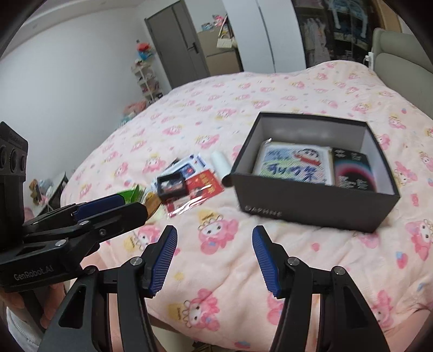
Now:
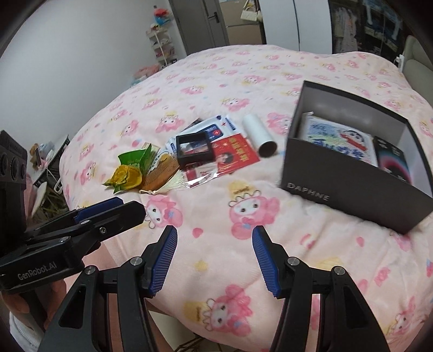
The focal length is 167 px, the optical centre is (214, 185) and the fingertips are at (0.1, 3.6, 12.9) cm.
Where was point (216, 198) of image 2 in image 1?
[189, 224]
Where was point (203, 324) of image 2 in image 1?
[184, 322]
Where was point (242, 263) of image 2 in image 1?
[210, 272]
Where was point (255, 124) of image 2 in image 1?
[220, 160]
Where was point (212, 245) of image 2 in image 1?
[187, 260]
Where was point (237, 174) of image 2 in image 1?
[205, 204]
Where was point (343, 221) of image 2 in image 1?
[298, 231]
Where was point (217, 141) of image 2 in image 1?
[190, 178]
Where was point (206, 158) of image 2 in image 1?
[181, 193]
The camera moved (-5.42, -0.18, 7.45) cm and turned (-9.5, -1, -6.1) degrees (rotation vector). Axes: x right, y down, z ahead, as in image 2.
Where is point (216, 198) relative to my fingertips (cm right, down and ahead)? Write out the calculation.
In image 1: (189, 224)
Lens distortion: small
Without the rotation = (189, 224) rotated by (9.5, 1, 6.1) degrees = (190, 193)
Disparity in x = 190 - 216 = -26 px
Pixels from centre = 190 - 214 = -24 px
Depth = (focal length * move right - pixels from centre * move ahead) / disparity = (167 * (-5.42) - (-24) * 7.45) / (-26) = (-905.14 - (-178.8)) / (-26) = -726.34 / (-26) = 27.9 cm
Right of the camera = (x - centre x) * depth / focal length = (216 - 214) * 27.9 / 167 = 0.3 cm
Down from the camera = (y - centre y) * depth / focal length = (198 - 185) * 27.9 / 167 = 2.2 cm
From the fingertips = (right, down, depth) - fingertips = (0.3, 2.2, 27.9) - (0.1, 3.6, 12.9) = (0.2, -1.4, 15.0) cm
If I closed now, would that point be between the fingertips? no
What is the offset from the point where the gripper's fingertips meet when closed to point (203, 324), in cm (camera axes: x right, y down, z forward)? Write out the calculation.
In image 1: (184, 322)
Lens distortion: too large to triangulate
Depth by eye: about 16.5 cm
Right of the camera: about -1.4 cm
Down from the camera: about 18.4 cm
From the fingertips = (right, down, depth) - fingertips = (-1.4, 18.4, 16.5) - (0.1, 3.6, 12.9) = (-1.5, 14.8, 3.6) cm
If I closed now, would that point be between the fingertips? no
